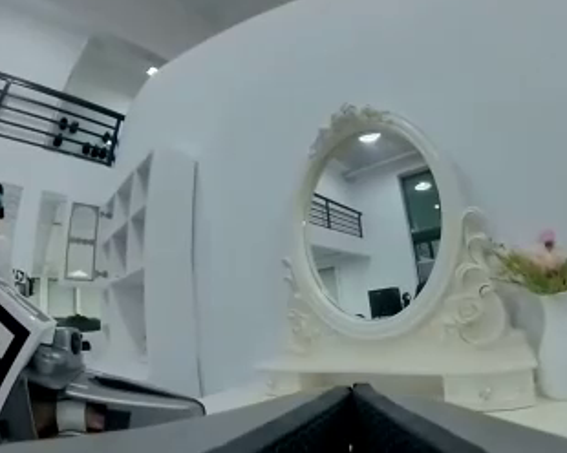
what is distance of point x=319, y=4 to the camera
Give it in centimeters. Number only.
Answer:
117.8
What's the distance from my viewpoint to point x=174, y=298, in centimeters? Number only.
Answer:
128.5
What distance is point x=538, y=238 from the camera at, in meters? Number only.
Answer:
0.401
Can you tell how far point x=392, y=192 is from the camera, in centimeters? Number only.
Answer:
74.2
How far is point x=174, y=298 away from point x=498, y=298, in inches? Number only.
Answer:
50.6
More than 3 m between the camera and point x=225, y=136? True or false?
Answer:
False
